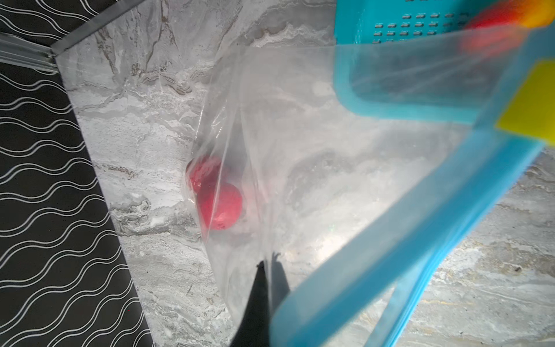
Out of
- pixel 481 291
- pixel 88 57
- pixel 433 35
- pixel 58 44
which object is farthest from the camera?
pixel 58 44

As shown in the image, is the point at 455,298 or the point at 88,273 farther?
the point at 88,273

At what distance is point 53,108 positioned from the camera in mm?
412

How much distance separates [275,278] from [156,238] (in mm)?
395

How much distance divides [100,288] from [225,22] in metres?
0.549

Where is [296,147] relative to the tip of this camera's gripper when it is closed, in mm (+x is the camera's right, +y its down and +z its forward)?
(37, -73, 204)

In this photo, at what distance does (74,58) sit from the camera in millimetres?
366

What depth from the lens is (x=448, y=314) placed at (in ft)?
0.923

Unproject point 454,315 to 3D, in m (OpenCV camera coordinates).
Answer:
(0.262, 0.206, 0.280)

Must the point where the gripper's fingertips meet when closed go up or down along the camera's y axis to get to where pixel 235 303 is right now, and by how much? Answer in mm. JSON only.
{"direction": "down", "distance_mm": 194}

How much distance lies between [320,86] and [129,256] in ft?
1.584

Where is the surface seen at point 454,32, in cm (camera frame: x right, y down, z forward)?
(22.0, -14.7, 23.4)

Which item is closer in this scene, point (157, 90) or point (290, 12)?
point (290, 12)

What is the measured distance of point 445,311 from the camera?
0.282 metres

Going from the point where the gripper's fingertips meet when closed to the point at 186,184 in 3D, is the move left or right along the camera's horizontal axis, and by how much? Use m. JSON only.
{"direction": "left", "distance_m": 0.156}

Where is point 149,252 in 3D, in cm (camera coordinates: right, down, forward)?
(-25.0, 16.9, 39.3)

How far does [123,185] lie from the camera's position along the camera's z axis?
1.257 feet

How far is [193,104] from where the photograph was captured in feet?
1.066

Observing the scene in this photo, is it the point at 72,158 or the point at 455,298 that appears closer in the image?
the point at 455,298

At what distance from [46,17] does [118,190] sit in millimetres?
312

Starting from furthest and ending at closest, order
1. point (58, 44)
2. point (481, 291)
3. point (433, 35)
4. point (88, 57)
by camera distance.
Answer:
point (58, 44), point (88, 57), point (481, 291), point (433, 35)

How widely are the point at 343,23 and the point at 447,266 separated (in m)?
0.328

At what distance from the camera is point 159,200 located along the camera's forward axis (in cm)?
36.9

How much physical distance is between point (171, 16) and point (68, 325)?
0.543 metres

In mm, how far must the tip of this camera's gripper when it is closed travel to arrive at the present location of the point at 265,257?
262

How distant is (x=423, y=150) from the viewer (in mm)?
260

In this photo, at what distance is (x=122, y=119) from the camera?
361 mm
